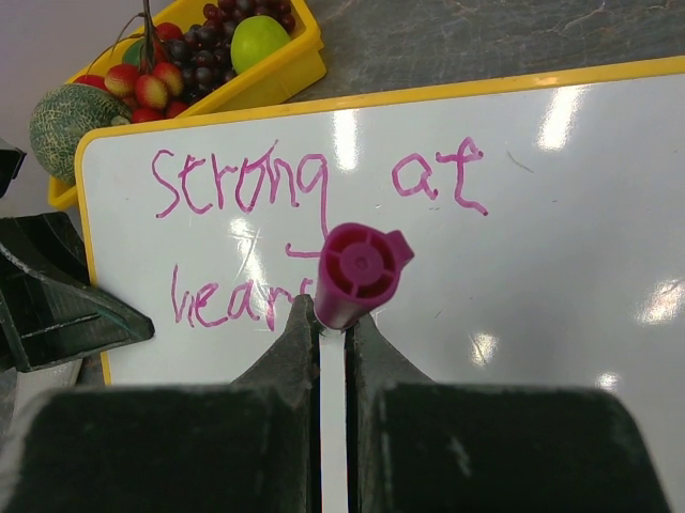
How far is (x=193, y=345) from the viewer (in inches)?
10.20

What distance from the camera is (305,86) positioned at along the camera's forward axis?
47.8 centimetres

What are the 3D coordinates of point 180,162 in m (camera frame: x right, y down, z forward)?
(-0.091, -0.054, 0.238)

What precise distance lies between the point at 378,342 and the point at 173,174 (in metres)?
0.183

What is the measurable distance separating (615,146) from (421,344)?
113 mm

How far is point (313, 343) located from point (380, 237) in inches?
2.04

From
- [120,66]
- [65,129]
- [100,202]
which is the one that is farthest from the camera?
[120,66]

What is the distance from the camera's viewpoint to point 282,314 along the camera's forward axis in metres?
0.227

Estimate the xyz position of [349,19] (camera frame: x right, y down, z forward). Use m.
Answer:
(0.011, -0.290, 0.507)

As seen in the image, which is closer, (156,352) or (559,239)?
(559,239)

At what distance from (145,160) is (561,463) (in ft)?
0.870

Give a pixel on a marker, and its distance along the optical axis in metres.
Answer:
(359, 267), 0.066 metres

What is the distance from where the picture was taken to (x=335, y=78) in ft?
1.554

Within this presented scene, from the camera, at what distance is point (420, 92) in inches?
7.05

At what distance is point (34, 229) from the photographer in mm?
294

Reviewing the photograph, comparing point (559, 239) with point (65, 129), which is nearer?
point (559, 239)

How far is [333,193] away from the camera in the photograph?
203 mm

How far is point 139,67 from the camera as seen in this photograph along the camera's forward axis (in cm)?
50.1
